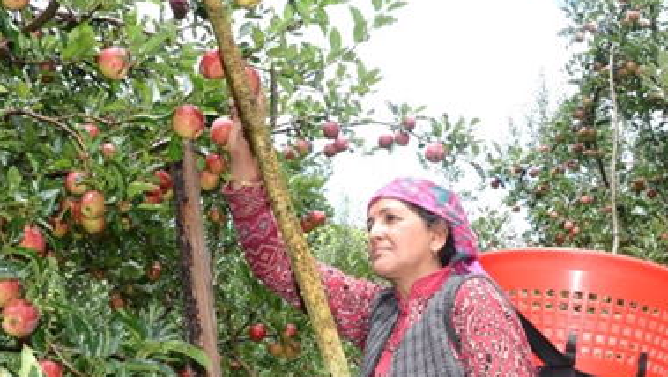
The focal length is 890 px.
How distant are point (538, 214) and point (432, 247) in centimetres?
375

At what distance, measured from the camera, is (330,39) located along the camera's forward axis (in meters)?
2.68

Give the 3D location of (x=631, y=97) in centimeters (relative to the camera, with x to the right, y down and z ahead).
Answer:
(193, -59, 599)

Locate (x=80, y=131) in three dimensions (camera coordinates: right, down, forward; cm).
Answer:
(-61, -14, 212)

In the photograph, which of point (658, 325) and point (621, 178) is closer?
point (658, 325)

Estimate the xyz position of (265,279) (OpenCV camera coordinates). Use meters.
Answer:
(-0.21, 0.28, 2.68)

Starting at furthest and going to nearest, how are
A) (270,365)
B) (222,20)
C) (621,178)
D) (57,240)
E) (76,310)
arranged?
(621,178) → (270,365) → (57,240) → (76,310) → (222,20)

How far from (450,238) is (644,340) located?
543 mm

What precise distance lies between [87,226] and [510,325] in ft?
3.47

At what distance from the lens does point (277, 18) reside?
8.17ft

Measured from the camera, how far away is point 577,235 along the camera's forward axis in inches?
220

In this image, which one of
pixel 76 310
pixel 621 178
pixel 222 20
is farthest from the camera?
pixel 621 178

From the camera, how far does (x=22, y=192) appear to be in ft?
6.80

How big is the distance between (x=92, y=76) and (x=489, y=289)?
129 cm

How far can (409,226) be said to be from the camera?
2360 millimetres

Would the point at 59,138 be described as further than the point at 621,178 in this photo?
No

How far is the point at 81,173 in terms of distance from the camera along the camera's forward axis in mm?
2156

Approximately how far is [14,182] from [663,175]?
16.8 feet

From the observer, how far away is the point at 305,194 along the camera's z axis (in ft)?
10.5

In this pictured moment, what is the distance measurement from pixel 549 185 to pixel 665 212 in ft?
2.42

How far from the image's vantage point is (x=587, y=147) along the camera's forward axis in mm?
6261

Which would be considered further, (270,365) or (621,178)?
(621,178)

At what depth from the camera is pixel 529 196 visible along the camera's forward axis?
6.33 meters
